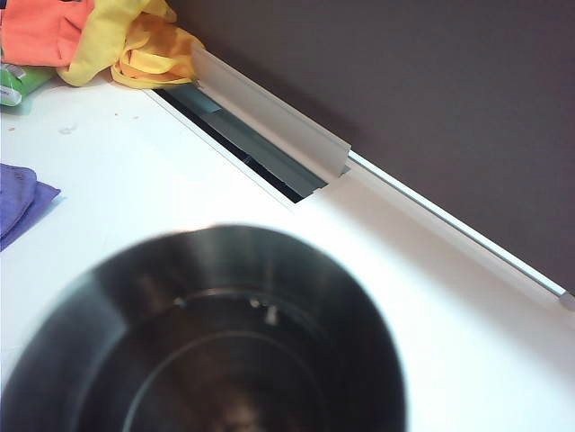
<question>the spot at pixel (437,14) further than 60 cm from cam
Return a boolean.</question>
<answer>False</answer>
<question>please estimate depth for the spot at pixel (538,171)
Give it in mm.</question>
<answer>421 mm</answer>
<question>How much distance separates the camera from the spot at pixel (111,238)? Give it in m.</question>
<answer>0.463 m</answer>
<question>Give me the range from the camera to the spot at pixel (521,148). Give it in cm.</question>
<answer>42.4 cm</answer>
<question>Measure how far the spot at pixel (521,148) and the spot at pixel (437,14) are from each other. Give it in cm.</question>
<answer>16.3 cm</answer>
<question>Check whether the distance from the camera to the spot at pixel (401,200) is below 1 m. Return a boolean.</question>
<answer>True</answer>
